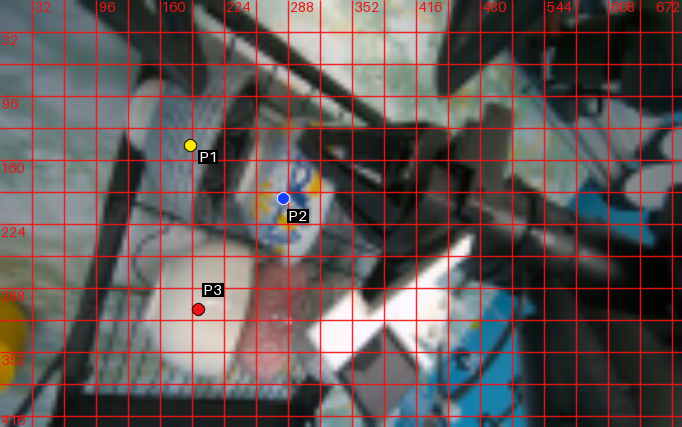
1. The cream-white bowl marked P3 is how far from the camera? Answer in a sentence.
The estimated depth of the cream-white bowl marked P3 from the camera is 18.3cm.
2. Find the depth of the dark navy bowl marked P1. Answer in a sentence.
By my estimate, the dark navy bowl marked P1 is 13.5cm from the camera.
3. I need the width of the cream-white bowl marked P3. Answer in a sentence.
Edge to edge, the cream-white bowl marked P3 spans 7.5cm.
